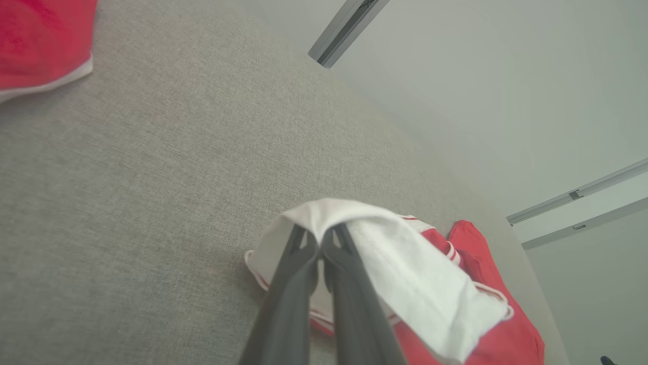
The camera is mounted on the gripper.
Q: Camera distance of the surface at 616,209?
[a] 0.510 m
[b] 0.828 m
A: b
Q: Camera distance of the surface at 61,324?
[a] 0.051 m
[b] 0.102 m
A: b
Q: Camera distance of the surface at 65,272?
[a] 0.065 m
[b] 0.110 m
A: b
Q: Camera distance of the surface at 150,163?
[a] 0.072 m
[b] 0.152 m
[c] 0.681 m
[d] 0.321 m
A: b
Q: Camera distance of the surface at 605,279?
[a] 0.115 m
[b] 0.404 m
[c] 0.215 m
[d] 0.758 m
A: d
Q: Camera distance of the surface at 32,286?
[a] 0.225 m
[b] 0.101 m
[c] 0.151 m
A: b
Q: Let me know the depth of the surface at 75,271.
[a] 0.112 m
[b] 0.238 m
[c] 0.025 m
[d] 0.053 m
A: a
